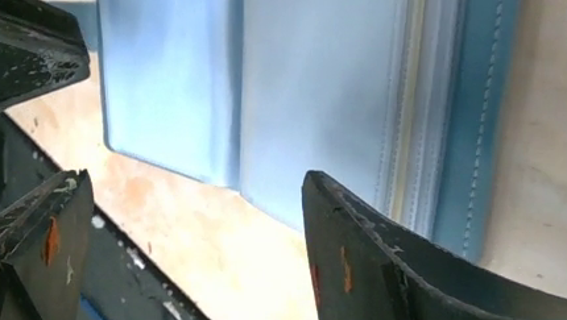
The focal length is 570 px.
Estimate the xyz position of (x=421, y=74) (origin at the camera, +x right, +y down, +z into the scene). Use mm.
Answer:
(35, -22, 151)

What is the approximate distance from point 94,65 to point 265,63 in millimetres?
115

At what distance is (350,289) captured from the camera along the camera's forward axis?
0.356 feet

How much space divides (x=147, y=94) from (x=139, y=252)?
9.5 centimetres

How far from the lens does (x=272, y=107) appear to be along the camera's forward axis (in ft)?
0.590

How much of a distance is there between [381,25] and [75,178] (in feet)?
0.283

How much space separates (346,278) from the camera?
111mm

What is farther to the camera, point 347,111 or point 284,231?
point 284,231

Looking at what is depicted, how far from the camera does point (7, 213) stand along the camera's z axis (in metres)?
0.102

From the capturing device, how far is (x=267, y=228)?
217mm

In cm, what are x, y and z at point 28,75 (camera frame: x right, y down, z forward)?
(-8.4, -2.7, 17.6)

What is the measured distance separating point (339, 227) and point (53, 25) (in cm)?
12.3

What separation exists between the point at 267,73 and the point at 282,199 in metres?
0.044

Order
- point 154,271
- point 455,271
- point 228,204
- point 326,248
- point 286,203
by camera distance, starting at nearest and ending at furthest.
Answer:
point 455,271 < point 326,248 < point 286,203 < point 228,204 < point 154,271

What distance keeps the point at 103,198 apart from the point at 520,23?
0.214 metres

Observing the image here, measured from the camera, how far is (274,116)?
18.1cm

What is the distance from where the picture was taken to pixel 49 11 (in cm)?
17.9

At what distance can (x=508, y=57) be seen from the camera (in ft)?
0.458

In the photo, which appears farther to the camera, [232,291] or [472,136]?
[232,291]

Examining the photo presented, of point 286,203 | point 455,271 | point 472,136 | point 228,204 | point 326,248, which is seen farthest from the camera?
point 228,204

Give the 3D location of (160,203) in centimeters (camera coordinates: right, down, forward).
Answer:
(-5.6, 2.0, 25.6)

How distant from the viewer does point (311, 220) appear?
0.143m

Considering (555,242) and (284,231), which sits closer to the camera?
(555,242)
